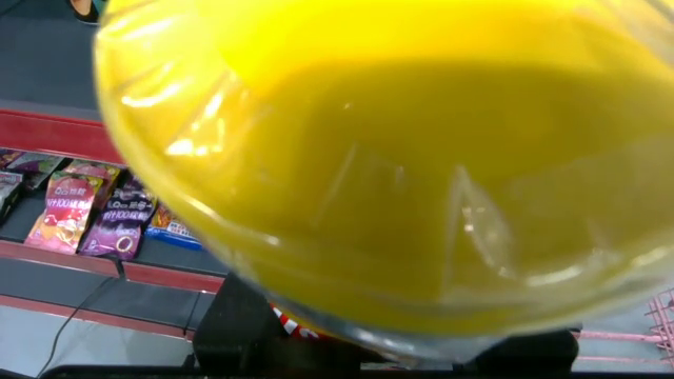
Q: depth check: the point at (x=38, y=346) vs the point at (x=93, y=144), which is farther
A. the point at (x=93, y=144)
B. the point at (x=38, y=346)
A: B
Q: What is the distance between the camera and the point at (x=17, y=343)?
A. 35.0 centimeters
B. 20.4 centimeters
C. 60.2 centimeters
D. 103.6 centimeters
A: D
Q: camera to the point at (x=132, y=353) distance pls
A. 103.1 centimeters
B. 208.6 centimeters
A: A
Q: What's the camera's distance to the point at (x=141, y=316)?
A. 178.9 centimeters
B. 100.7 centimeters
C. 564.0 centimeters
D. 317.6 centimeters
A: B
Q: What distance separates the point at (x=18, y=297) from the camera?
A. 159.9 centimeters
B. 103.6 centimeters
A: B
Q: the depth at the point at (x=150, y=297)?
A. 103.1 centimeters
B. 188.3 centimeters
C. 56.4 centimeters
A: A
